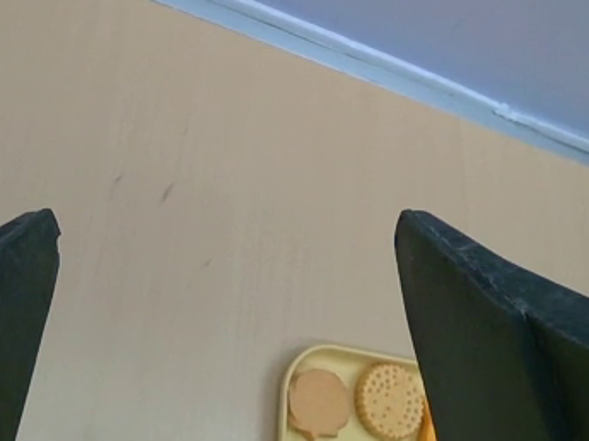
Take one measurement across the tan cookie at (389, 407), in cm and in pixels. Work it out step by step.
True span: about 4.6 cm
Opposite edges: (389, 364), (389, 440)
Span in pixels = 440 - 364 = 76 px
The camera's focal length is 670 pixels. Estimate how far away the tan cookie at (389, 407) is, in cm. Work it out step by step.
Distance = focal length * true span / span in pixels = 670 * 4.6 / 76 = 40.6 cm
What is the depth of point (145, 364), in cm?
39.0
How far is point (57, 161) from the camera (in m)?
0.426
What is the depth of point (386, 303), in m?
0.478
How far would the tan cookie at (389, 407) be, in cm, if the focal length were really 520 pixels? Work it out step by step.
Distance = focal length * true span / span in pixels = 520 * 4.6 / 76 = 31.5 cm
